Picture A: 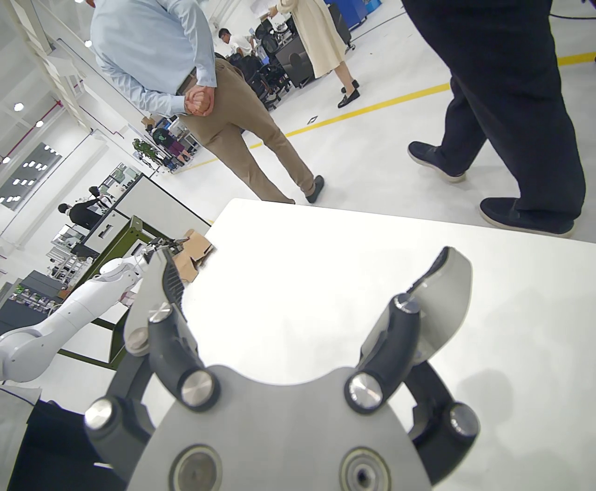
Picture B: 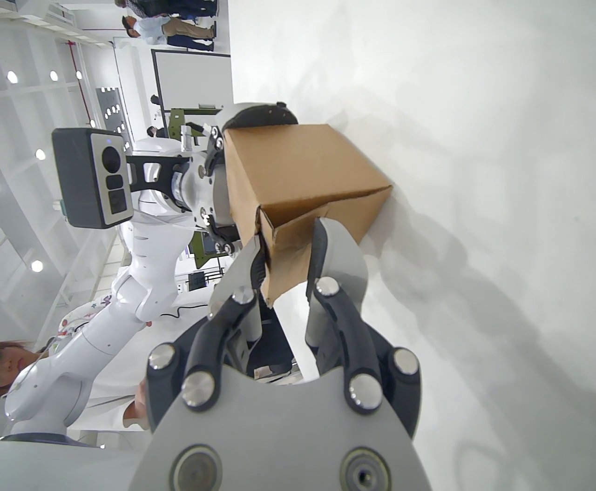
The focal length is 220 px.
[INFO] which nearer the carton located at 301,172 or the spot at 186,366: spot at 186,366
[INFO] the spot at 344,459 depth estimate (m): 0.044
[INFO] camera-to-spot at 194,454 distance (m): 0.044
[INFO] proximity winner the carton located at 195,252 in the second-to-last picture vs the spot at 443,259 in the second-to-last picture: spot at 443,259 in the second-to-last picture
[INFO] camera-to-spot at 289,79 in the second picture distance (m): 0.230
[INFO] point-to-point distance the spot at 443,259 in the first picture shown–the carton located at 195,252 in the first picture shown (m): 0.722
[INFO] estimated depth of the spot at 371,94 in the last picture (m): 0.134
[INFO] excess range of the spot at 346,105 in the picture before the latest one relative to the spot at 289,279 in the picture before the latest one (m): 1.871
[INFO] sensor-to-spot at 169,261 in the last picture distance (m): 0.402
